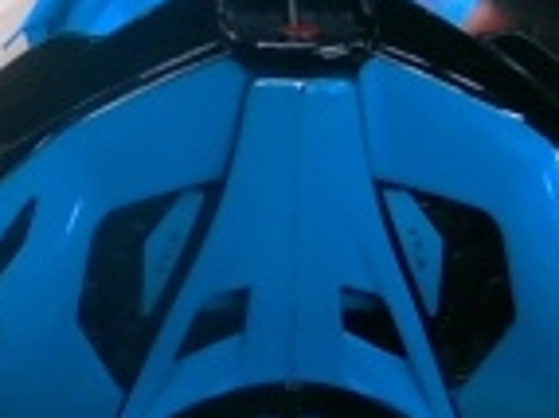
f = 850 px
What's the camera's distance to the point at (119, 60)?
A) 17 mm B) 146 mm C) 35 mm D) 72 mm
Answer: D) 72 mm
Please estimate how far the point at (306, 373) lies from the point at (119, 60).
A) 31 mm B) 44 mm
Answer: A) 31 mm
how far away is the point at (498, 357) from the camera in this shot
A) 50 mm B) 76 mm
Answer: B) 76 mm
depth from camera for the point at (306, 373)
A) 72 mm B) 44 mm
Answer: A) 72 mm
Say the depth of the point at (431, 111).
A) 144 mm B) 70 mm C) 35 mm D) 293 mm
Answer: B) 70 mm
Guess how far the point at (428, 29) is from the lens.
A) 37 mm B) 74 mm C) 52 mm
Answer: B) 74 mm
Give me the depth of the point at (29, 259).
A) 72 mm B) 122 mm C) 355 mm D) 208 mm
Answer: A) 72 mm
